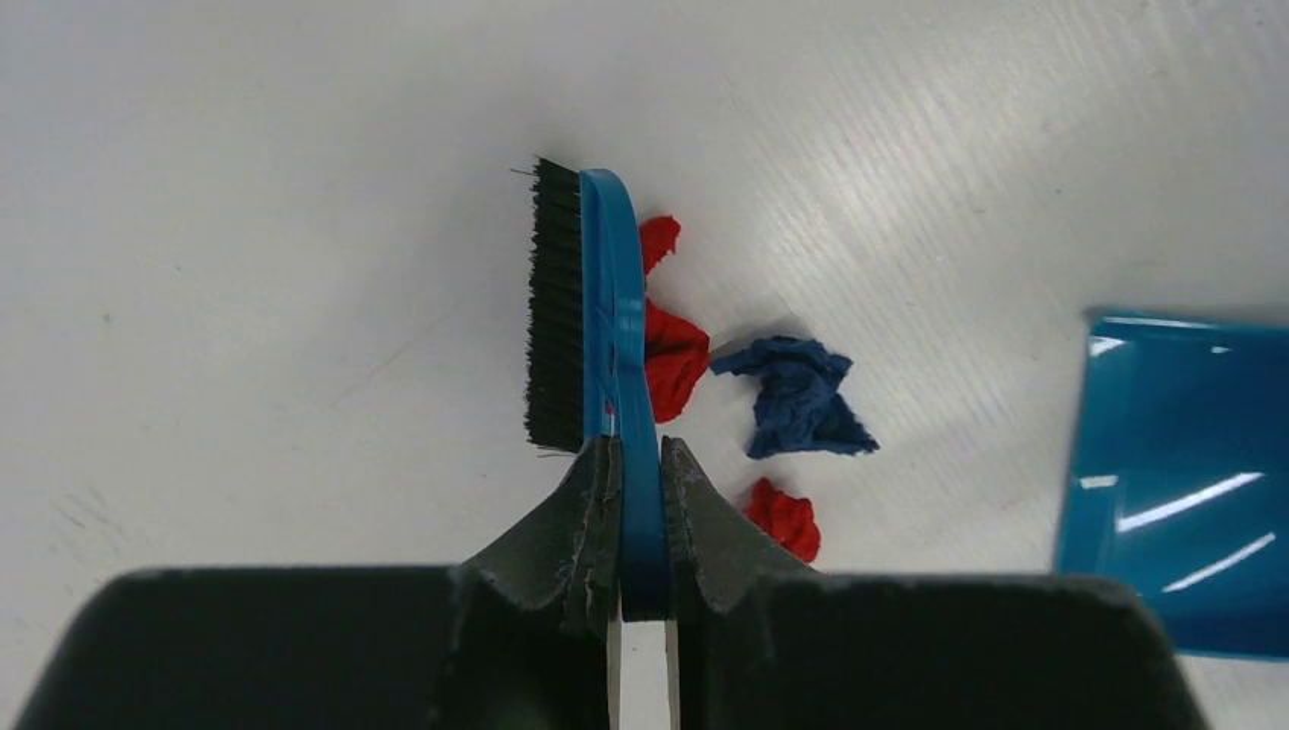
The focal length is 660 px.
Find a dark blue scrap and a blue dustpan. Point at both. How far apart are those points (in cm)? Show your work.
Dark blue scrap: at (803, 414), depth ≈ 23.4 cm
Blue dustpan: at (1174, 525), depth ≈ 24.0 cm
Gap in the image plane ≈ 14.2 cm
Depth gap = 24.0 - 23.4 = 0.6 cm
Straight-line distance = √(gap in the image plane² + depth gap²) = √(14.2² + 0.6²) = 14.2 cm
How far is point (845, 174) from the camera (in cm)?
21.2
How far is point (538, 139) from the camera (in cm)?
21.5
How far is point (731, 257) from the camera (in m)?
0.22
